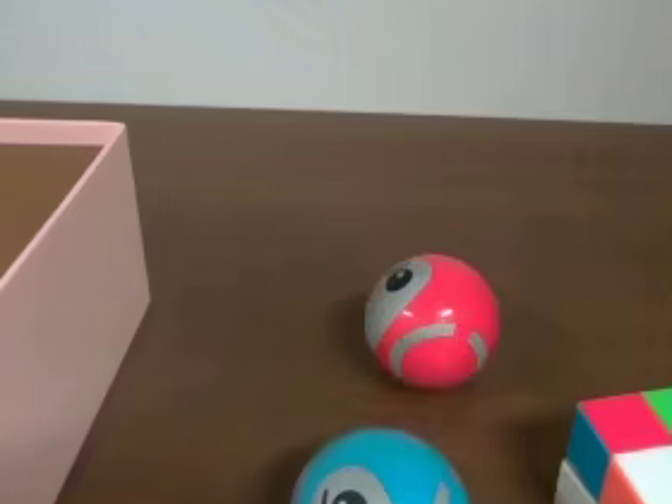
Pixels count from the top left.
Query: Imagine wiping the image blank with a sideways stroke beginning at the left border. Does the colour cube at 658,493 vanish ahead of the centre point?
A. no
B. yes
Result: A
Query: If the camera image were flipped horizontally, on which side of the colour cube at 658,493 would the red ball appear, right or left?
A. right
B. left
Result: A
